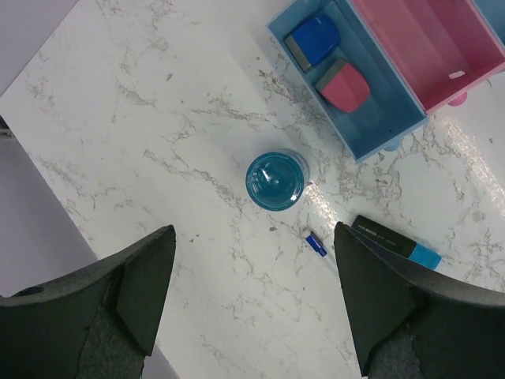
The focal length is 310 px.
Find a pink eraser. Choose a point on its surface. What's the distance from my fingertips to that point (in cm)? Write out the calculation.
Where the fingertips would meet: at (253, 229), depth ≈ 14.9 cm
Pink eraser: at (345, 87), depth ≈ 33.8 cm
Forward = object depth − fingertip depth = 33.8 − 14.9 = 18.9 cm
Right of the fingertips ≈ 9.8 cm
Down from the fingertips ≈ -13.2 cm
Straight-line distance = √(forward² + right² + down²) = √(18.9² + 9.8² + (-13.2)²) = 25.0 cm
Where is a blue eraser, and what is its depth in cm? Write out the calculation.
Location: (313, 41)
Opposite edges: (302, 23), (326, 58)
Span in the image = √((326 − 302)² + (58 − 23)²) = 42 px
Physical span ≈ 4.7 cm
Distance = focal length × physical span ÷ span in the image = 310 × 4.7 ÷ 42 = 34.7 cm
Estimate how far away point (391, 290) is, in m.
0.084
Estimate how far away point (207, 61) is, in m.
0.402
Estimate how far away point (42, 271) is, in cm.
48.8
